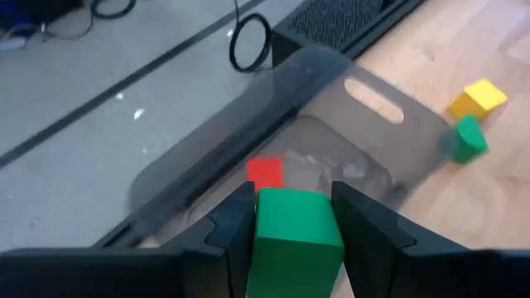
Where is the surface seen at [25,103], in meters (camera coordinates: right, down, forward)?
(-1.287, -0.259, 1.412)

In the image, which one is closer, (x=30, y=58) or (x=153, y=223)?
(x=153, y=223)

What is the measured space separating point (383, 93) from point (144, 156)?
1.210 m

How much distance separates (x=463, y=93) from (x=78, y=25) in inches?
83.76

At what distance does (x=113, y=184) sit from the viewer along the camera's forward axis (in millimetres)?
1166

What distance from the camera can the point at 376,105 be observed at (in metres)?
0.294

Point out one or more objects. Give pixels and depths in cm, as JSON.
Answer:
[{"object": "green block", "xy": [295, 236], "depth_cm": 8.0}]

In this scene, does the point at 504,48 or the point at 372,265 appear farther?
the point at 504,48

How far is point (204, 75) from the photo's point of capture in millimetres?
1444

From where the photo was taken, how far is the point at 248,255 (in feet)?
0.289

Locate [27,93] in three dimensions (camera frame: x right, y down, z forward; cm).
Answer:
(-130.2, -31.9, 144.3)

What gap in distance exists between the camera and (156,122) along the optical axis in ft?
4.300

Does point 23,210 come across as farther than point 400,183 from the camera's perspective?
Yes

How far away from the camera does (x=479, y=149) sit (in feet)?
0.767

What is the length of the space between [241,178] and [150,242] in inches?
3.78

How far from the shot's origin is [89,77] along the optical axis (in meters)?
1.477

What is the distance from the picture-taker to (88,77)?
1.478 meters

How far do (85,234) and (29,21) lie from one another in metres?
1.498
